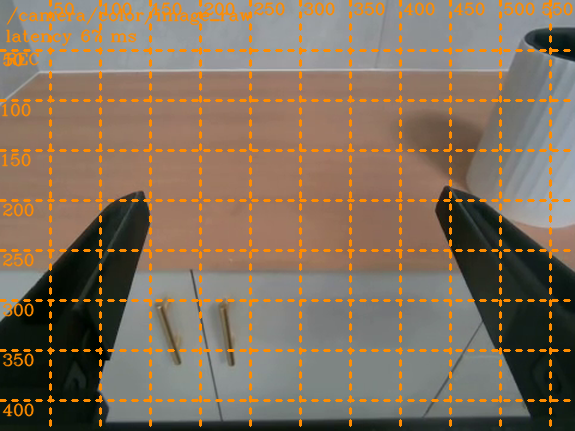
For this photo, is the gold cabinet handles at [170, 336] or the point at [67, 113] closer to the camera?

gold cabinet handles at [170, 336]

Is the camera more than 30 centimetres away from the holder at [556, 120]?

Yes.

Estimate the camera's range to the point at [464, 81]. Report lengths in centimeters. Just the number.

88.5

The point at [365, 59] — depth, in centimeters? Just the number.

90.7

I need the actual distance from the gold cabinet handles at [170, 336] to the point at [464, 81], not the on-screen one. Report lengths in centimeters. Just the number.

80.0

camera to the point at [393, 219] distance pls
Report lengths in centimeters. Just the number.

51.1

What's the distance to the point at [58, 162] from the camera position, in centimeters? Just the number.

58.9

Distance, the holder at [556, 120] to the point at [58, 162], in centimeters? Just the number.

66.5

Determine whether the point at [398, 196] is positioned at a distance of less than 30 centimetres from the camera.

No.

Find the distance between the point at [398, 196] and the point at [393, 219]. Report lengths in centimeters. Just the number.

5.1

